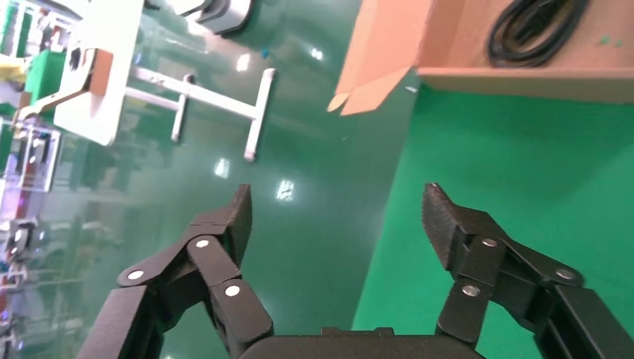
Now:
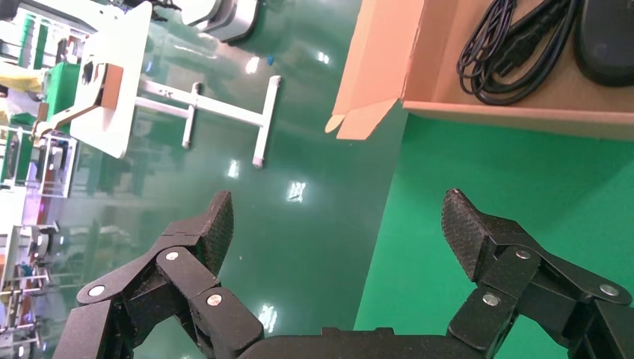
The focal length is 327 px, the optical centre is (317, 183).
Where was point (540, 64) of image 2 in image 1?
[561, 35]
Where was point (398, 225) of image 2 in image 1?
[402, 210]
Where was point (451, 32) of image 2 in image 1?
[462, 7]
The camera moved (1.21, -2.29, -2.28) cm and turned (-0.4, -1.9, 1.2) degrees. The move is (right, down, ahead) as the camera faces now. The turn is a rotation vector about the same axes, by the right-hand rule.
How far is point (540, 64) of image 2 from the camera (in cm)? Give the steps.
In image 1: (561, 35)
Lens distortion: small
With the camera's turn undone = (561, 35) rotated by (0.4, 1.9, -1.2) degrees = (576, 23)
Parallax in y = 23 - 64 = -41 px
Pixels from centre = 23 - 183 = -160 px
Depth = (focal length * move down - pixels from centre * move ahead) / parallax = (327 * (-2.29) - (-160) * (-2.28)) / (-41) = (-748.83 - 364.8) / (-41) = -1113.63 / (-41) = 27.2 cm
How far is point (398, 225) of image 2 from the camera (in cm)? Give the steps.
In image 1: (402, 210)
Lens distortion: small
With the camera's turn undone = (402, 210) rotated by (0.4, 1.9, -1.2) degrees = (414, 206)
Parallax in y = 206 - 225 = -19 px
Pixels from centre = 206 - 183 = 23 px
Depth = (focal length * move down - pixels from centre * move ahead) / parallax = (327 * (-2.29) - 23 * (-2.28)) / (-19) = (-748.83 - (-52.44)) / (-19) = -696.39 / (-19) = 36.7 cm
